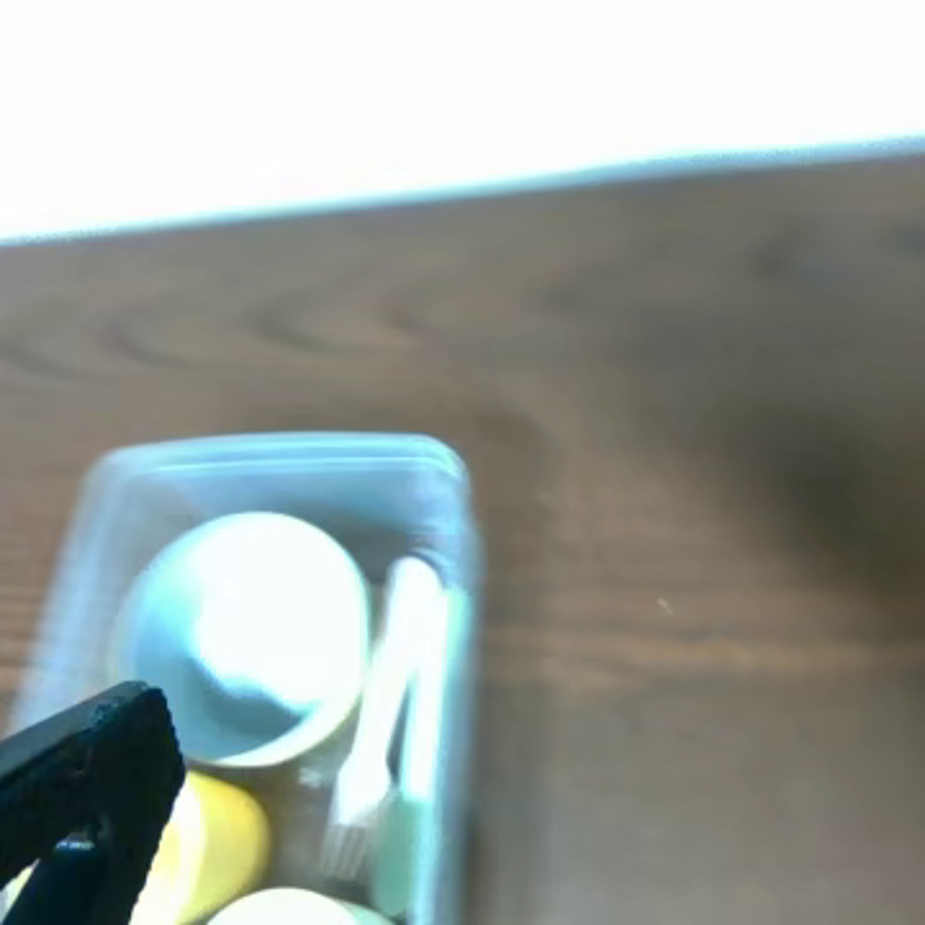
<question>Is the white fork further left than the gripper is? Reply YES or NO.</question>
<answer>YES</answer>
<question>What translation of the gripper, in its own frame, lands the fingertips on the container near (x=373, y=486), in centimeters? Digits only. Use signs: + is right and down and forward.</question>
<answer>[-10.1, 12.3, 31.7]</answer>
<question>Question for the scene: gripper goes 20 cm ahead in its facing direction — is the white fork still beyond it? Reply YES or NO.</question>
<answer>YES</answer>
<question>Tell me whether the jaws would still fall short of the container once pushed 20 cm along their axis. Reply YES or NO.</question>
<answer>YES</answer>
